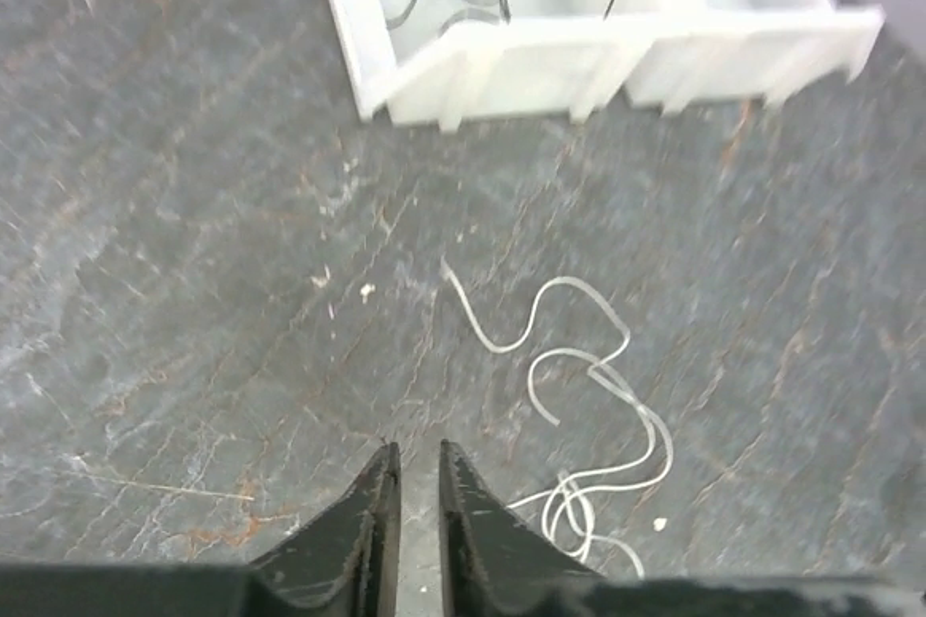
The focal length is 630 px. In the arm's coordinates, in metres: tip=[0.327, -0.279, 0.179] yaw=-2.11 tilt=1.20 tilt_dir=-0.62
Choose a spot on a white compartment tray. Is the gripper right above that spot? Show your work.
White compartment tray: pixel (544, 69)
Spot straight below the gripper: (351, 524)
Offset right in the image ≈ 0.092 m
Offset up in the image ≈ 0.239 m
Image right, in the arm's axes = (cos(yaw), sin(yaw)) = (cos(-2.11), sin(-2.11)) = (-0.513, -0.858)
Image up, in the arm's axes = (-sin(yaw), cos(yaw)) = (0.858, -0.513)
Move = offset right × image right + offset up × image up = 0.092 × (-0.513, -0.858) + 0.239 × (0.858, -0.513) = (0.158, -0.202) m
Goal = tip + move = (0.327, -0.279) + (0.158, -0.202) = (0.485, -0.481) m
Distance to move = √(0.158² + (-0.202)²) = 0.256 m
Lined up (within 0.02 m)? 0.256 ≥ 0.02, so no
